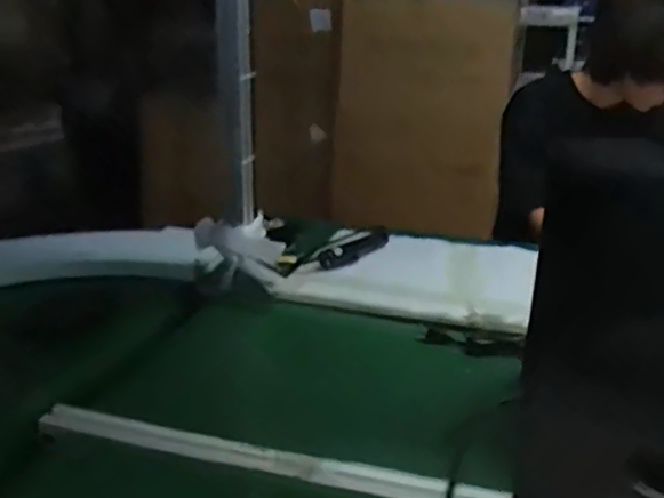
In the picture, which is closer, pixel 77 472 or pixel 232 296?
pixel 77 472

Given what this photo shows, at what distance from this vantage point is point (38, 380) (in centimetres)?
100.5

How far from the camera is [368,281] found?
1.322 meters

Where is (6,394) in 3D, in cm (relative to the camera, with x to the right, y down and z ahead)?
(-45.6, 20.4, 99.8)

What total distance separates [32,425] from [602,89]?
1.275m

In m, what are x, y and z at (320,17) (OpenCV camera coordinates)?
(-0.036, -0.745, 2.257)

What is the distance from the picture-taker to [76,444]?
0.895 meters

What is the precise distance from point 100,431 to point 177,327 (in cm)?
24.6

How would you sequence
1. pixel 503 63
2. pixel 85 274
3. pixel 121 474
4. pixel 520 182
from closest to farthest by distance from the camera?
1. pixel 121 474
2. pixel 85 274
3. pixel 520 182
4. pixel 503 63

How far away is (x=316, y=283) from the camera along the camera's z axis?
129.6 cm

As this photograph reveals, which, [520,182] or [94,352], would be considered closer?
[94,352]

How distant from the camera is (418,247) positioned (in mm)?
1473

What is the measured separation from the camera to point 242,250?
1.260 m

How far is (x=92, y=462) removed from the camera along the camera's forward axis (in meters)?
0.859

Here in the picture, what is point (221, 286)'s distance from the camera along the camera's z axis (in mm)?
1266

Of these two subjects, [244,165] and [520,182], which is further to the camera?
[520,182]

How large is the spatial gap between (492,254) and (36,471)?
3.071ft

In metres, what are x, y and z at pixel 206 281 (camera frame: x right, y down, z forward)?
(-0.246, 0.064, 1.380)

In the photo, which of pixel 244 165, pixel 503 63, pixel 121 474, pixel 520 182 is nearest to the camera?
pixel 121 474

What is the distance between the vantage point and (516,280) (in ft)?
4.386

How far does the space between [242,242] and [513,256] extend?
1.847ft

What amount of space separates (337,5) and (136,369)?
5.456 ft

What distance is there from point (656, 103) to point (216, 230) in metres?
0.978
